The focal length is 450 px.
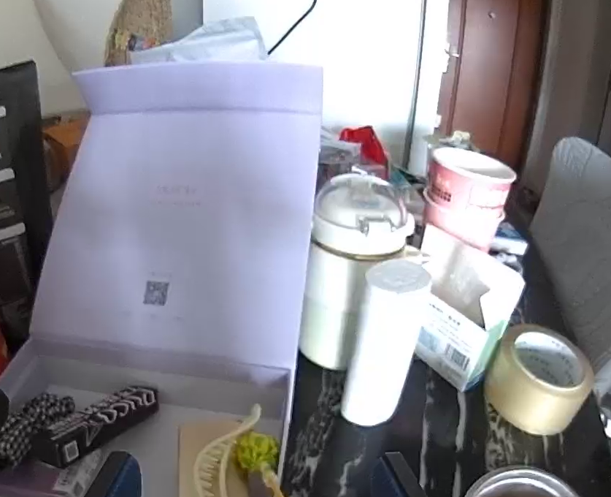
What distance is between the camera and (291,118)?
0.385 m

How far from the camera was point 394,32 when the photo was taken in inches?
32.44

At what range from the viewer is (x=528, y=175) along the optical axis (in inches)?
130.76

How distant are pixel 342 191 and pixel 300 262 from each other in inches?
2.66

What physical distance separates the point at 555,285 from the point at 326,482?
0.528 metres

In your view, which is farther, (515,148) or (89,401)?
(515,148)

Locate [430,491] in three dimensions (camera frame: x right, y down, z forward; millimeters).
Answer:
(97, 173, 287)

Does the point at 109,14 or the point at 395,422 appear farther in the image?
the point at 109,14

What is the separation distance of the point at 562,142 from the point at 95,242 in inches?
29.36

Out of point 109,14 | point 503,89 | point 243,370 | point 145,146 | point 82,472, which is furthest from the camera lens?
point 503,89

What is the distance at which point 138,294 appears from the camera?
32.7 centimetres

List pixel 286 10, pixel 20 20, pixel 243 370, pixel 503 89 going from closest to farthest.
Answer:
pixel 243 370, pixel 20 20, pixel 286 10, pixel 503 89

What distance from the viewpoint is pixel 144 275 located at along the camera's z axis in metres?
0.332

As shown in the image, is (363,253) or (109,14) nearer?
(363,253)

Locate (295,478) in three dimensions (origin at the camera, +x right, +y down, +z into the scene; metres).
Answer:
(-0.005, 0.163, 0.292)

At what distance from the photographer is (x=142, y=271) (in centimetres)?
33.3

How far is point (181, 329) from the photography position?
1.042ft

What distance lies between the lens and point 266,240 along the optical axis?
342mm

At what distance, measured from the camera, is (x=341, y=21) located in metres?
0.822

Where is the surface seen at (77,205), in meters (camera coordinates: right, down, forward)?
(-0.195, -0.045, 0.357)

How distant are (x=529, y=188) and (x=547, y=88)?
0.821m

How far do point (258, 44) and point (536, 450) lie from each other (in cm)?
50.9

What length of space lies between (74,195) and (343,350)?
272 mm
